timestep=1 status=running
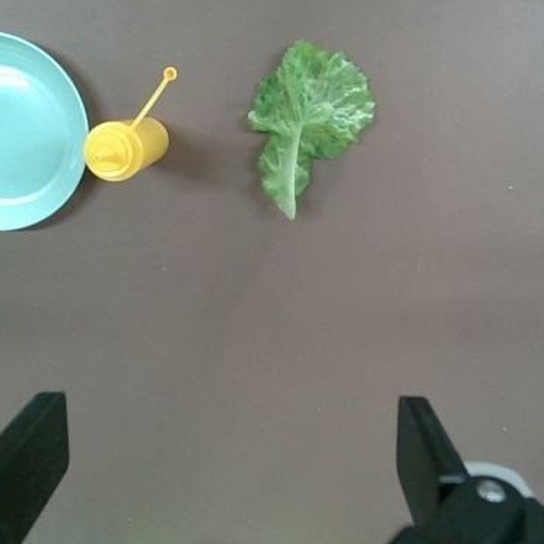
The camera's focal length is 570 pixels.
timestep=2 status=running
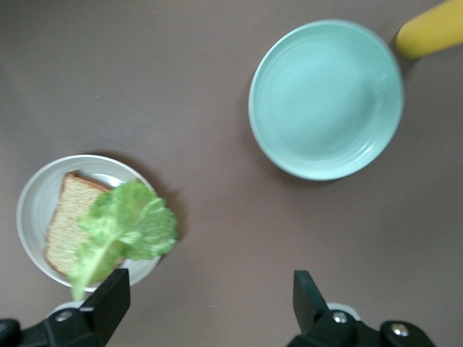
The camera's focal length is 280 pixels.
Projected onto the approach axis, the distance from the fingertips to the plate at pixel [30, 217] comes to 0.219 meters.
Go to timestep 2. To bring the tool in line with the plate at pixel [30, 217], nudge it left.
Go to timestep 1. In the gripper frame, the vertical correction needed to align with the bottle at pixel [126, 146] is 0.072 meters up.
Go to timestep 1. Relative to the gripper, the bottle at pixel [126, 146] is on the left.
